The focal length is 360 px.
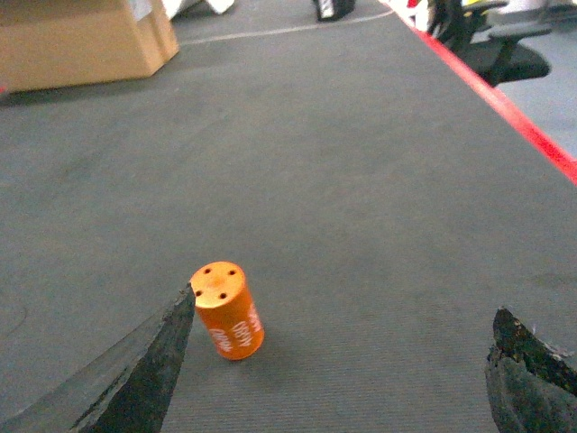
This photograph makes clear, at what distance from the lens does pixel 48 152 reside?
708 millimetres

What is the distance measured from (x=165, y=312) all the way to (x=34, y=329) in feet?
1.22

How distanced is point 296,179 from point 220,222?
128 mm

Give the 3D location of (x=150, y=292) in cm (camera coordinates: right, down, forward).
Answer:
(-15.4, 7.3, 38.7)

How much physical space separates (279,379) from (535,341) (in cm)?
24.5

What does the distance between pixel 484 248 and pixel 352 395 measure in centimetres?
21.2

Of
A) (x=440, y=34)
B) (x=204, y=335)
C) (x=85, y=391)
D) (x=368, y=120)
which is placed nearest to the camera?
(x=85, y=391)

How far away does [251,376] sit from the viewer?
11.78 inches

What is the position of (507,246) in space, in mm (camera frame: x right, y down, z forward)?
(221, 23, 375)

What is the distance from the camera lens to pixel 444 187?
0.47m

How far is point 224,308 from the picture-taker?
264 mm

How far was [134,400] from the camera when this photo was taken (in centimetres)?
7.3

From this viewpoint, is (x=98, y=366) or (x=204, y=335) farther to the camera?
(x=204, y=335)

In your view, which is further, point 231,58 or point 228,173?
point 231,58

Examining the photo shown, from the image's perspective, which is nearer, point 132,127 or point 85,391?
point 85,391

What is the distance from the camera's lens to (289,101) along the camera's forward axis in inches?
29.90

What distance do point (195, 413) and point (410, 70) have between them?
806mm

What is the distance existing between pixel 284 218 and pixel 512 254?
253mm

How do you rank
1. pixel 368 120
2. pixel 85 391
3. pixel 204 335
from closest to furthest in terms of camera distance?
pixel 85 391
pixel 204 335
pixel 368 120

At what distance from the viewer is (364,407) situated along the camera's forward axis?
27.1 cm

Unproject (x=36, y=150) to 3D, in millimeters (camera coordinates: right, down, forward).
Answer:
(-518, -150, 723)

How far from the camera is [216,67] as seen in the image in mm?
1007

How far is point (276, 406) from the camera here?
0.28 metres
